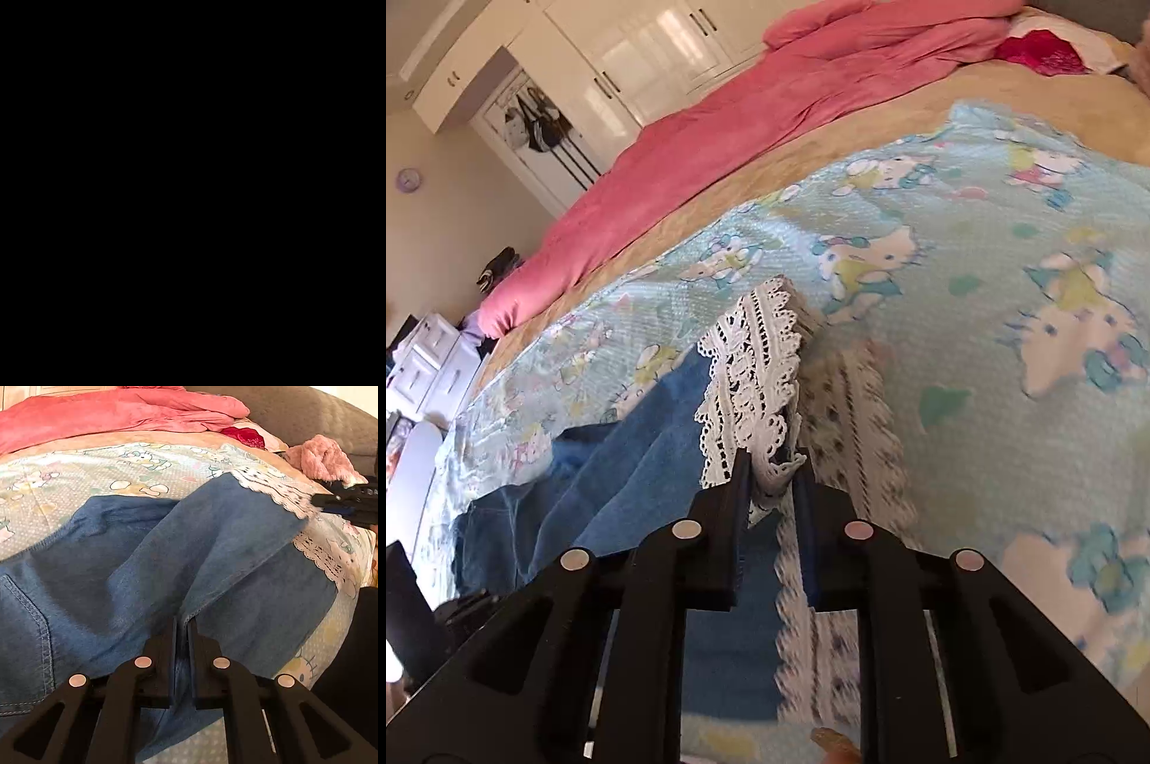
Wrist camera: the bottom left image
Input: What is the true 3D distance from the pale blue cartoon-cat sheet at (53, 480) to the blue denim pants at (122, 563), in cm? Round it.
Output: about 24 centimeters
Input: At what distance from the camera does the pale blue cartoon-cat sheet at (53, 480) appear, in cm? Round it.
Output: about 27 centimeters
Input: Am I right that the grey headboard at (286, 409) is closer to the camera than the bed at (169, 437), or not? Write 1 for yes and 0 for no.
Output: 0
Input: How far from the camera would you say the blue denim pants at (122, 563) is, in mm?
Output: about 168 millimeters
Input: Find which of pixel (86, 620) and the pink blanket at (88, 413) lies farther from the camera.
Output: the pink blanket at (88, 413)
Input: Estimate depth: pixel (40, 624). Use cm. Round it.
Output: about 11 centimeters
